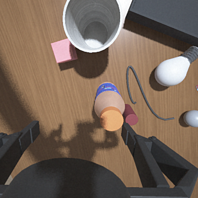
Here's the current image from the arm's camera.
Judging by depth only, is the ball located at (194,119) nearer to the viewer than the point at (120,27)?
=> No
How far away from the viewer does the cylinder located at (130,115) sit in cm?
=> 25.2
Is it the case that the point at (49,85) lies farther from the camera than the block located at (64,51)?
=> Yes
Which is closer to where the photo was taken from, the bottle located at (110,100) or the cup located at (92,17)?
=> bottle
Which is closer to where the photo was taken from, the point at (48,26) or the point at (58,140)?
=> point at (48,26)
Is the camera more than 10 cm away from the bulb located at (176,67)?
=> Yes
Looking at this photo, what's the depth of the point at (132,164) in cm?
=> 37.0
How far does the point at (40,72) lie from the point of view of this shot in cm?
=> 28.9
